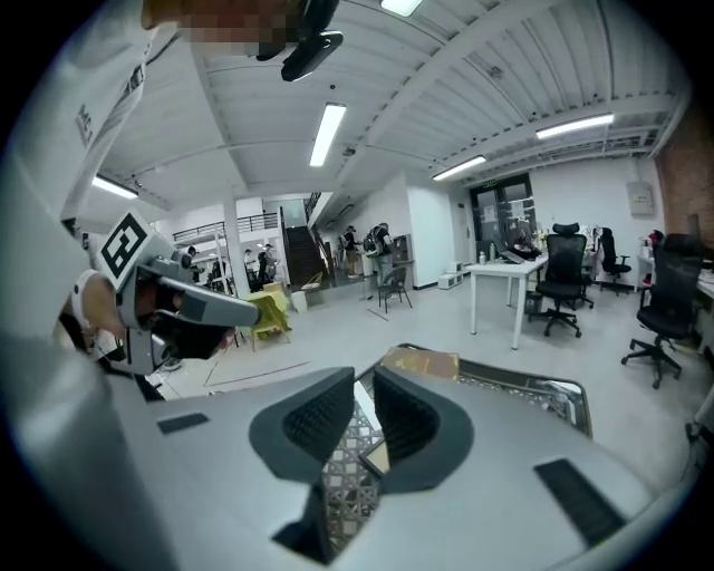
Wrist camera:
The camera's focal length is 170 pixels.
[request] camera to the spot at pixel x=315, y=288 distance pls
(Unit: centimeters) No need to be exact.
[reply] 342
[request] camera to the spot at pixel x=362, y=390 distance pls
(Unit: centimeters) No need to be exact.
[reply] 43
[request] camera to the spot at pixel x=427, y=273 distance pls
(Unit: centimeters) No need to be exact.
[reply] 370
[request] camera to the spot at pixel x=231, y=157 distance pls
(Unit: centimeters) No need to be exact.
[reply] 164
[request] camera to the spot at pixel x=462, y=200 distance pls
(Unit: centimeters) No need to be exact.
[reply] 410
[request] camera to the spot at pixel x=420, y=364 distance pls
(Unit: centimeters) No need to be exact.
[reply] 43
